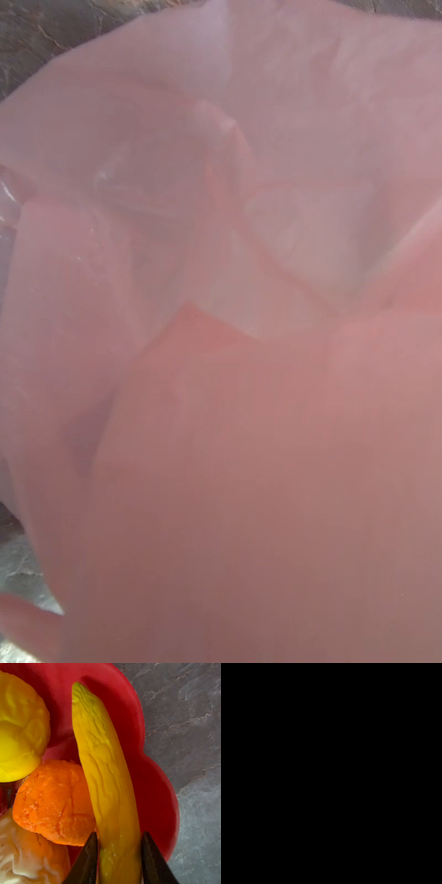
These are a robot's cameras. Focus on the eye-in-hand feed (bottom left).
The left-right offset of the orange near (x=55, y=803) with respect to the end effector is 4 cm to the left.
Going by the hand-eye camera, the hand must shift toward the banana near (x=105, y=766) up.
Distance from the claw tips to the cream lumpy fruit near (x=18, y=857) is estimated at 7 cm.
